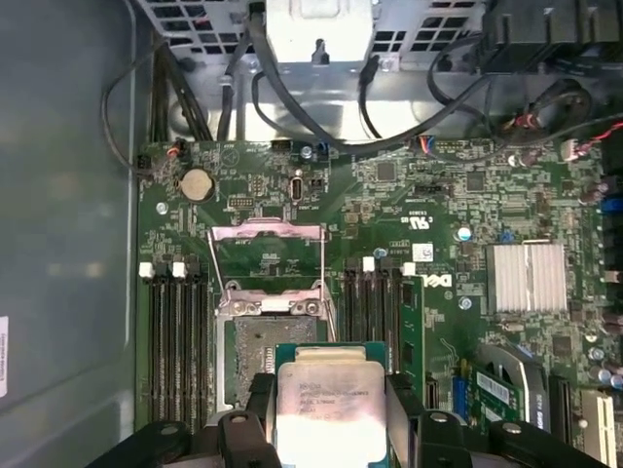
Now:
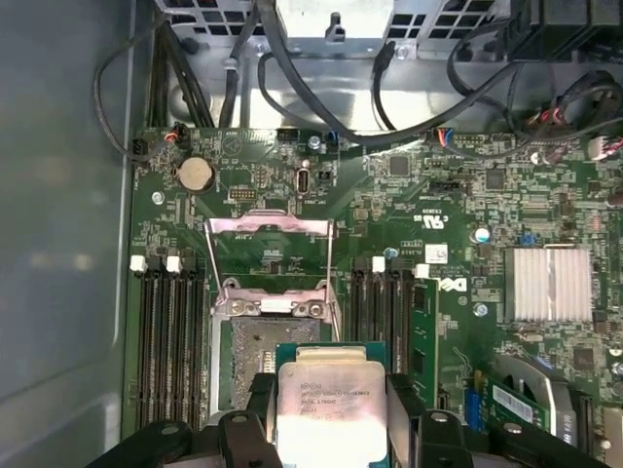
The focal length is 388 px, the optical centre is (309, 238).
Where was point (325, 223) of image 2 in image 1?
[318, 228]
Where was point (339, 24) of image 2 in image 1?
[323, 50]
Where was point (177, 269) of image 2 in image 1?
[182, 274]
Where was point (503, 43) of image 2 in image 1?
[476, 58]
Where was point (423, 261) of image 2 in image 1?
[411, 260]
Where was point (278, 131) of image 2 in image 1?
[273, 142]
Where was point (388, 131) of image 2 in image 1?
[375, 139]
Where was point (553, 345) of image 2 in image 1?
[533, 334]
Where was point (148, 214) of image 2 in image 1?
[153, 224]
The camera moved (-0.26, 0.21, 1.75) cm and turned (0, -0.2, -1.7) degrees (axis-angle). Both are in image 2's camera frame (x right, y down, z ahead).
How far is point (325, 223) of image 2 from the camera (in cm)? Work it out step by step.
Same point in image 1: (318, 228)
Lens distortion: small
Corrected for the turn = (318, 228) rotated by (0, 0.2, 1.7) degrees = (320, 228)
Shift in x = 320 - 325 = -5 px, too small to triangulate
Estimated depth ≈ 22.5 cm
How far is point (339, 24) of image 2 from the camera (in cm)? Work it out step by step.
Same point in image 1: (323, 50)
Lens distortion: small
Corrected for the turn = (323, 50) rotated by (0, 0.2, 1.7) degrees = (330, 50)
Shift in y = 50 - 24 = 26 px
Pixels from centre = 50 - 238 = -188 px
Depth = (focal length * move down - pixels from centre * move ahead) / shift = (388 * 0.21 - (-188) * 1.75) / 26 = (81.48 - (-329)) / 26 = 410.48 / 26 = 15.8 cm
